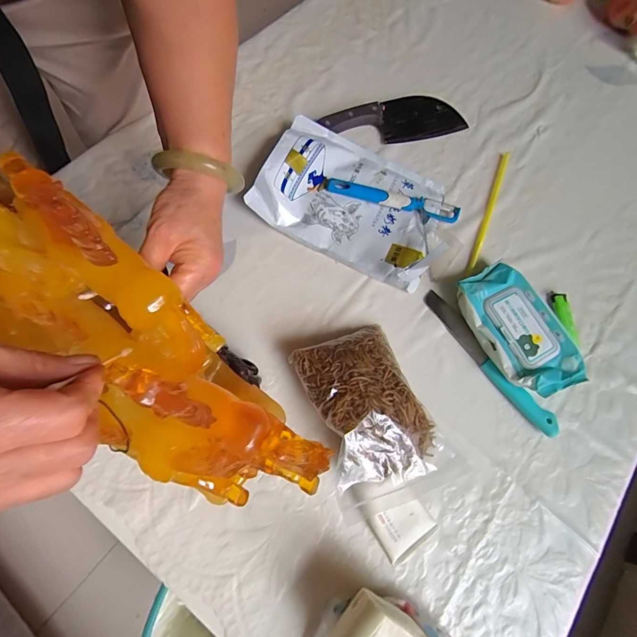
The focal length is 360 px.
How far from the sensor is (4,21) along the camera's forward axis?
318mm

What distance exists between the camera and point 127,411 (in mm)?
243

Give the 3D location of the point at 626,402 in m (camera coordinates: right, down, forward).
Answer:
(0.378, 0.103, 0.435)

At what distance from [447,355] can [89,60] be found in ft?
1.815

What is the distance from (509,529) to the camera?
0.385m

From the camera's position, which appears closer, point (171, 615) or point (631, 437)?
point (631, 437)

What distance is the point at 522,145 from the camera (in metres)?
0.579

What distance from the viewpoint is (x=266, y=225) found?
47.5cm

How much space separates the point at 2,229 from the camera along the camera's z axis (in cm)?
20.1

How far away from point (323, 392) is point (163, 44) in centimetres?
32.1

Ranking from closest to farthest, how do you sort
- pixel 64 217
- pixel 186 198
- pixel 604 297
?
pixel 64 217 < pixel 186 198 < pixel 604 297

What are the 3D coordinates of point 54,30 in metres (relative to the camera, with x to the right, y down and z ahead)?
(-0.287, -0.314, 0.394)

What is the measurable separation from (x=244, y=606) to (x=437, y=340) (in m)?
0.343

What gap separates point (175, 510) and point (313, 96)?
0.585 m

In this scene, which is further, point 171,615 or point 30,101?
point 171,615

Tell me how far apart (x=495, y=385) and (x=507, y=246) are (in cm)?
20.6

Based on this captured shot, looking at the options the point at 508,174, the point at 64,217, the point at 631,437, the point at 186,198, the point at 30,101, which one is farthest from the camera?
the point at 508,174

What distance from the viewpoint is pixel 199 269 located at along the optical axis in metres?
0.277

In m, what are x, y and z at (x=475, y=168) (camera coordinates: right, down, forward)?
(0.243, -0.232, 0.543)

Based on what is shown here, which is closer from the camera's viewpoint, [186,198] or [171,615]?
[186,198]

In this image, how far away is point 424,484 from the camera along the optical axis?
36.1cm

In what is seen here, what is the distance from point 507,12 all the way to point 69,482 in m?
0.980

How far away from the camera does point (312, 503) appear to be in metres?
0.380
